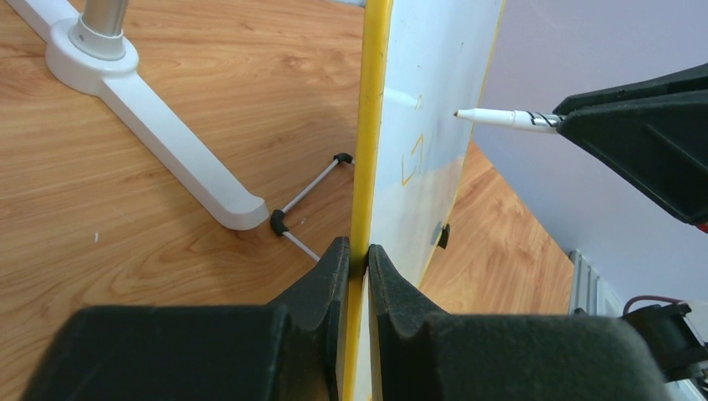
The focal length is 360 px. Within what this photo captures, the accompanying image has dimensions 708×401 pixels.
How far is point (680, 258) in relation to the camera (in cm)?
69.0

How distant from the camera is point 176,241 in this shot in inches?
10.24

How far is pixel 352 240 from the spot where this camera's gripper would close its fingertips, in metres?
0.021

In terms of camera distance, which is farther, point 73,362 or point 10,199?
point 10,199

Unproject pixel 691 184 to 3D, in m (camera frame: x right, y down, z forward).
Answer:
(0.162, -0.010, 0.174)

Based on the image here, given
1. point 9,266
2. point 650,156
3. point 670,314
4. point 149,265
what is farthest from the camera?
point 670,314

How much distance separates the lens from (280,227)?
31.9cm

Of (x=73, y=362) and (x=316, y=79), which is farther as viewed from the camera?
(x=316, y=79)

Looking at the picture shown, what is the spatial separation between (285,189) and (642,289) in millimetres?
792

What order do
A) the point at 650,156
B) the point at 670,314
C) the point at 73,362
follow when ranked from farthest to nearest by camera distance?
1. the point at 670,314
2. the point at 650,156
3. the point at 73,362

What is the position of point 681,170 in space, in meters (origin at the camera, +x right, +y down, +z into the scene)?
(0.156, -0.016, 0.173)

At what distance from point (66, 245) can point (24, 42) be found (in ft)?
0.567

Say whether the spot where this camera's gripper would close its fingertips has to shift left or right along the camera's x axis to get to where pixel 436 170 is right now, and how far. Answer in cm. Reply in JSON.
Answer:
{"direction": "right", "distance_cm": 5.3}

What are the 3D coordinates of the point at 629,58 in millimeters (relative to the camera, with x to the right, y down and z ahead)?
(477, -258, 631)

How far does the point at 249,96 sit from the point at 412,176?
0.927ft

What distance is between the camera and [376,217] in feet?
0.447

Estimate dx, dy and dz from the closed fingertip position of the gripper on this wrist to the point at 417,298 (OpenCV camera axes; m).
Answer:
(0.014, 0.004, -0.063)

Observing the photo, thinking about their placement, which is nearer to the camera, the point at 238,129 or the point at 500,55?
the point at 238,129

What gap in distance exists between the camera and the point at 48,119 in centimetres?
24.9

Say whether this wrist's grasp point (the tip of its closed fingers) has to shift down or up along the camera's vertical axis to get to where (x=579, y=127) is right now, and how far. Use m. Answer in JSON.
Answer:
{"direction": "up", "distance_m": 0.056}

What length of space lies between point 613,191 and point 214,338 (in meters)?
0.855

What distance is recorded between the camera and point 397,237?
184 millimetres

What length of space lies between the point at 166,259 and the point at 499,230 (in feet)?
1.676

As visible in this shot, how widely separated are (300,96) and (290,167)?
0.410ft

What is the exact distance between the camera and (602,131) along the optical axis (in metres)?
0.174

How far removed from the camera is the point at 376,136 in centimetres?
11.0

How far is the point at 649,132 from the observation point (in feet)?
0.552
